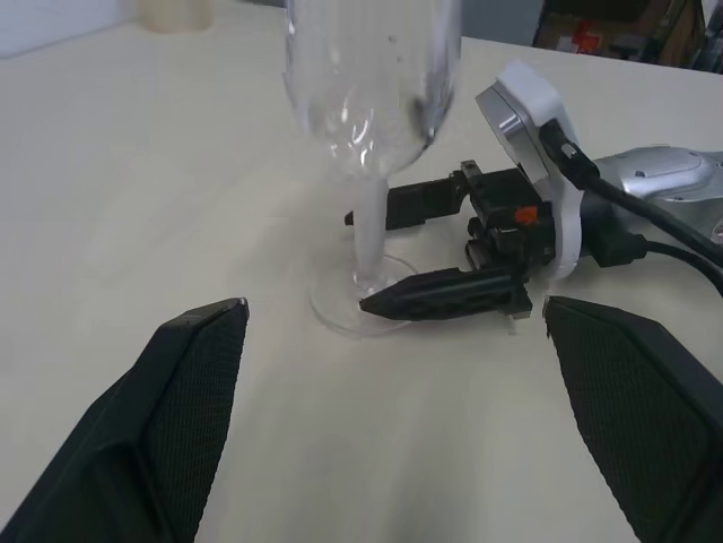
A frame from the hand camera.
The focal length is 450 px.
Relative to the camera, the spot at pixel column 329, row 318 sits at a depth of 243 mm.
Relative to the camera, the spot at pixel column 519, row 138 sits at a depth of 190 mm.
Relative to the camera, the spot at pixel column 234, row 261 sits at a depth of 275 mm.
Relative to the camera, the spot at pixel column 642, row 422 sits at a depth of 69 mm.
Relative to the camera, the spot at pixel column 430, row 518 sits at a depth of 173 mm.
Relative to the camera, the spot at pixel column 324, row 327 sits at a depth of 241 mm.
